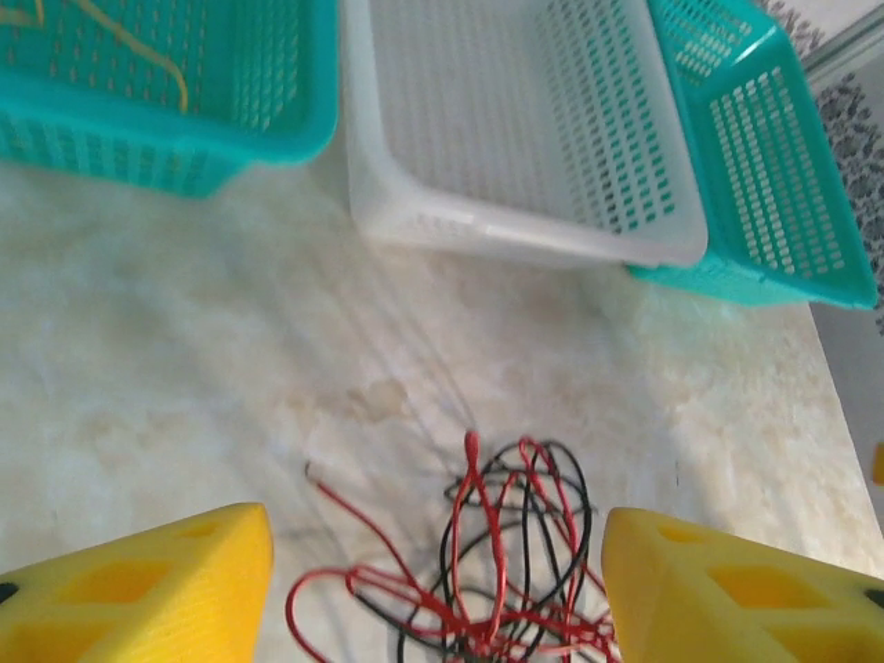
Do we move right or left to line up with the teal basket seen at (90, 107)? -> Left.
Do we move right or left to line up with the white basket seen at (514, 127)? -> Right.
Advance the TCP 20 cm along its approach direction: would it remain short of the white basket seen at (514, 127)? -> Yes.
Determine, in the wrist camera frame, whether the TCP must shift up or down to point straight at the white basket seen at (514, 127). -> Up.
Looking at this photo, what's the depth of the teal basket seen at (90, 107) (centimetres)? -> 19.1 cm.
In the end effector's frame, what's the up/down move from the current aim to the teal basket seen at (90, 107) (centimetres)? -> Up: 6.1 cm.
